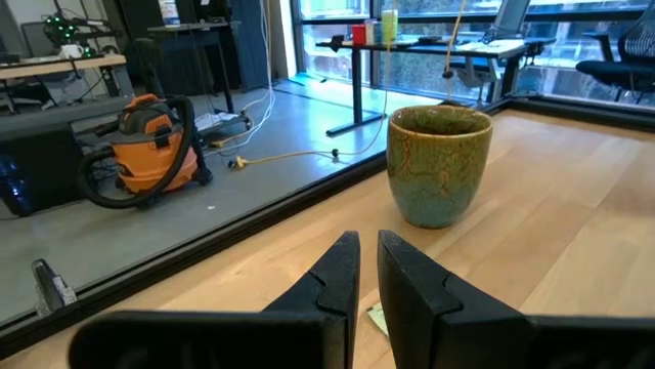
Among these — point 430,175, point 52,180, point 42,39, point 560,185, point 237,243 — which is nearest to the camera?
point 430,175

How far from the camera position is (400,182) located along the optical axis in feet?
1.108

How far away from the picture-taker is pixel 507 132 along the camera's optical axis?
602 millimetres

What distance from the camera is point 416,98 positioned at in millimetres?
3724

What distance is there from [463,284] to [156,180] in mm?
2448

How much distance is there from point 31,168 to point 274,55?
3.765 metres

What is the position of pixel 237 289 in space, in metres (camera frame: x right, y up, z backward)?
(-0.084, -0.092, -0.300)

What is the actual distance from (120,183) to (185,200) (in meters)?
0.572

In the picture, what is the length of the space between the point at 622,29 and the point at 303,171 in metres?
2.834

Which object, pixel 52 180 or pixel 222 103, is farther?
pixel 222 103

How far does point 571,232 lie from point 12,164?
2911mm

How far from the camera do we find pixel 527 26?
10.207 feet

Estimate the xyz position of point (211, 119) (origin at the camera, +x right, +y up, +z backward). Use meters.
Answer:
(-1.222, 0.702, -3.387)

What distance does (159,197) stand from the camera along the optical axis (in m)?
2.349

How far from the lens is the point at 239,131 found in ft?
11.559

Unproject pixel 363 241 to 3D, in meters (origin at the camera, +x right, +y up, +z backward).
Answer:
(0.035, -0.056, -0.351)

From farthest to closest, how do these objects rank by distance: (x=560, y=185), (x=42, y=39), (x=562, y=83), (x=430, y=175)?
(x=42, y=39) > (x=562, y=83) > (x=560, y=185) > (x=430, y=175)

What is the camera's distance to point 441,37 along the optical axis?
2516mm

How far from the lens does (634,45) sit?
2.492m

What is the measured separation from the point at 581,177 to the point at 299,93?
471.3 cm

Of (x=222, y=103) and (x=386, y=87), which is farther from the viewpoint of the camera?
(x=386, y=87)

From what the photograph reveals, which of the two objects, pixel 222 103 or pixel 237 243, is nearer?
pixel 237 243

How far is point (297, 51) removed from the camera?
17.368 ft
